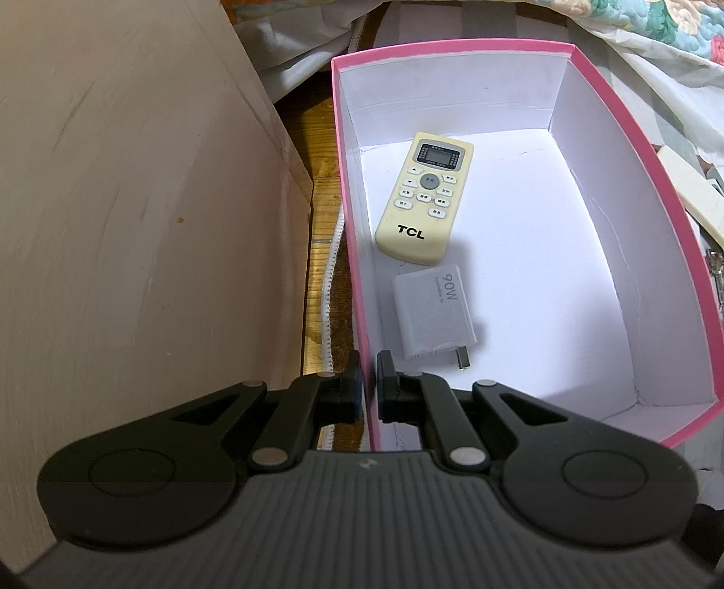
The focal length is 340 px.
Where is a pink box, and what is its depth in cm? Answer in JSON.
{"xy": [574, 246], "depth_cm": 23.6}
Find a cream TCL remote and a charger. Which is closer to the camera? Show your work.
Cream TCL remote: pixel (416, 224), depth ≈ 24.9 cm
Charger: pixel (433, 316), depth ≈ 21.6 cm
Compare the depths: 21.6 < 24.9
Answer: charger
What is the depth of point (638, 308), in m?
0.190
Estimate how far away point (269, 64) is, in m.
0.251
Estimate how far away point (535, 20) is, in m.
0.239
